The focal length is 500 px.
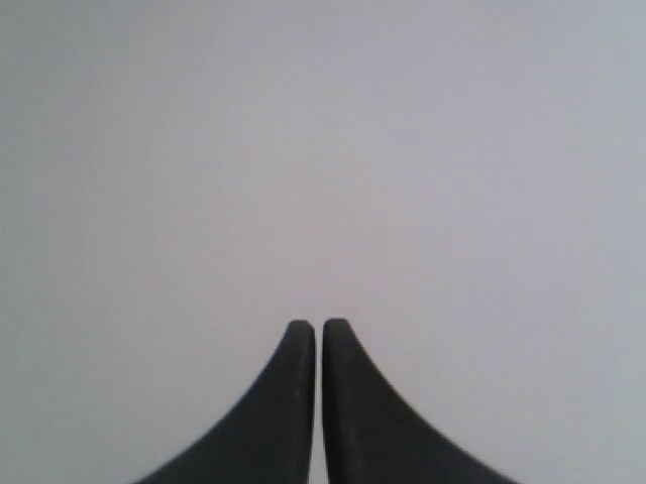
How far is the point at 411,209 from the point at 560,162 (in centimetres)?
11.5

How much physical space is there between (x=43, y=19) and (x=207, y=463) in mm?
443

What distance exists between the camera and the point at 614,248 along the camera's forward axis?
365mm

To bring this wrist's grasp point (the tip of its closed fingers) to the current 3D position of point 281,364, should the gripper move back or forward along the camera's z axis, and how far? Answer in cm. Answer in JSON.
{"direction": "back", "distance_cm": 2.7}

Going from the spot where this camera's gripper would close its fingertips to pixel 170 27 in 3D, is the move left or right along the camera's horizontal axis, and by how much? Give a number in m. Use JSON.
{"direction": "left", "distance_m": 0.119}

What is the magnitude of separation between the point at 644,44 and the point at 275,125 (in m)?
0.28

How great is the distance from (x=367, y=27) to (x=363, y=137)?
0.283 feet

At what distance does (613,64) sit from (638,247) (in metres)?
0.14

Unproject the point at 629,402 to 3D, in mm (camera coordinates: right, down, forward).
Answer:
(219, 129, 358)

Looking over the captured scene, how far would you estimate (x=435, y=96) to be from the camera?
382 millimetres

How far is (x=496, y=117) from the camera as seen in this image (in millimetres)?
378

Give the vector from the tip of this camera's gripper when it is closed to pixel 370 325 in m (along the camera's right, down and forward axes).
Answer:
(0.038, 0.046, 0.254)

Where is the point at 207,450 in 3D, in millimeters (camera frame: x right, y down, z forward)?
(-15, 31, 67)

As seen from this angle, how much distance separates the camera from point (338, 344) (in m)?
0.10

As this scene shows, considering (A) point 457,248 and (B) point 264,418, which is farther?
(A) point 457,248

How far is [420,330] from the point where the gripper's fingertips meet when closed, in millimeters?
266

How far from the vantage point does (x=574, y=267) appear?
0.37m

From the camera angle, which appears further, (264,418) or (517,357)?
(517,357)

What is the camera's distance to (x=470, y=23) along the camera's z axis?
0.38m

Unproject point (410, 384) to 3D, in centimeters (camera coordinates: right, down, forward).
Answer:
(6.5, 12.0, 36.8)

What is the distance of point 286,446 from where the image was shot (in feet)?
0.22

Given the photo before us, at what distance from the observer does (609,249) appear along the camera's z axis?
0.37 meters

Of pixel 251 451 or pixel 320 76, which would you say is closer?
pixel 251 451

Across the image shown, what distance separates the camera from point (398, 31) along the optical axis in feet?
1.27

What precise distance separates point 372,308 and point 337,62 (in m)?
0.19
